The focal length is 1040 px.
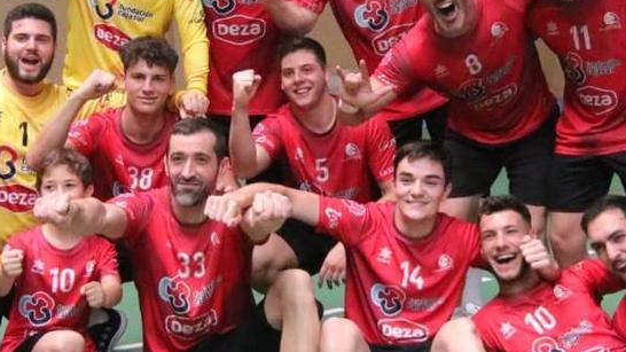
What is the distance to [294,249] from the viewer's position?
5319 mm

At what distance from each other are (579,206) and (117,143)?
7.49ft

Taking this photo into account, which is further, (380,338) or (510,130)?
(510,130)

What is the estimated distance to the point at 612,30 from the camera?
16.1 ft

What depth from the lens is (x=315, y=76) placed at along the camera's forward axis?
202 inches

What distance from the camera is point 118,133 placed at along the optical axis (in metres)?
5.10

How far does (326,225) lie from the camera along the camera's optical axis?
14.6 ft

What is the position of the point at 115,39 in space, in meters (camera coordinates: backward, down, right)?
(-5.61, -0.73, -1.05)

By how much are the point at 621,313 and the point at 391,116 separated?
2039 mm

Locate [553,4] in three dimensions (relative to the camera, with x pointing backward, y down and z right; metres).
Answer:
(-5.00, -0.84, 1.17)

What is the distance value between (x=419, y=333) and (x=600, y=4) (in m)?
1.82

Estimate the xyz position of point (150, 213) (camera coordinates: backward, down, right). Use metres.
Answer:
(-4.51, 0.16, -0.69)

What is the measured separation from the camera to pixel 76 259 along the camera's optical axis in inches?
180

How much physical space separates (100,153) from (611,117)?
8.25 ft

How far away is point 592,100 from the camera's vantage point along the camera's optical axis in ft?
16.6

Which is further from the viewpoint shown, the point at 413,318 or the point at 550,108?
the point at 550,108

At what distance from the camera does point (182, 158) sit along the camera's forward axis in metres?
4.36

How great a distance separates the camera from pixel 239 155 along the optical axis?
4934 mm

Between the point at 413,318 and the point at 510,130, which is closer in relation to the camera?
the point at 413,318

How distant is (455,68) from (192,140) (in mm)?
1456

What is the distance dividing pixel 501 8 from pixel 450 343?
1.82 m
